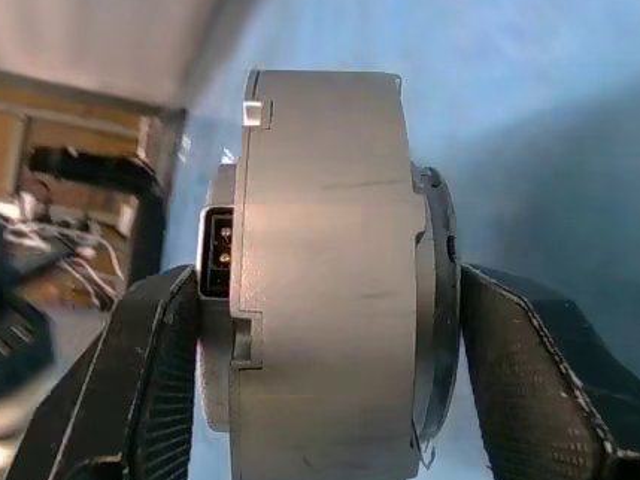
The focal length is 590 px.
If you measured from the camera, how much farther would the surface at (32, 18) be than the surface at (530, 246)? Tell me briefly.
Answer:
About 70 centimetres further away.
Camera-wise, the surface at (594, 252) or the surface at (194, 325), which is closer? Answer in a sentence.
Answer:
The surface at (194, 325) is closest.
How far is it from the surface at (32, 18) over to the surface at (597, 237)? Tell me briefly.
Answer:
Around 95 centimetres, point to point.
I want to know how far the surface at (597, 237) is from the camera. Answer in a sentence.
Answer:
Its depth is about 14 centimetres.
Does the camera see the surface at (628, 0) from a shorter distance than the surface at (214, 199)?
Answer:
No.
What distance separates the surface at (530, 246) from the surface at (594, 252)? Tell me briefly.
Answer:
2 centimetres or so.
